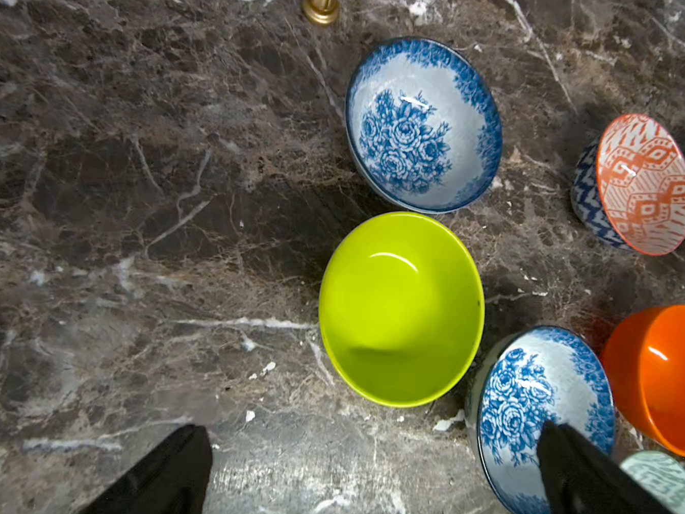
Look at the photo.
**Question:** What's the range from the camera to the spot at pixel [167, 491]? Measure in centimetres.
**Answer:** Maybe 8.1cm.

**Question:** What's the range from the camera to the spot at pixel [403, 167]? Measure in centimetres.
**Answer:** Maybe 26.1cm.

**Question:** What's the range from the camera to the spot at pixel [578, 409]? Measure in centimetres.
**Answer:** Maybe 25.6cm.

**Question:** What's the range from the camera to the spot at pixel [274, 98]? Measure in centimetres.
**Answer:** Maybe 26.0cm.

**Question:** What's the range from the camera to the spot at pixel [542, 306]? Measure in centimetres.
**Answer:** Maybe 29.9cm.

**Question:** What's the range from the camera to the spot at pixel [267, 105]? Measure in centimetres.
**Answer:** Maybe 25.8cm.

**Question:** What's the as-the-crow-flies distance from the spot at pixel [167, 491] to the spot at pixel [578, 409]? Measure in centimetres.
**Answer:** About 29.1cm.

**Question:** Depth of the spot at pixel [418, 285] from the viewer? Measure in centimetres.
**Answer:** I'd estimate 25.8cm.

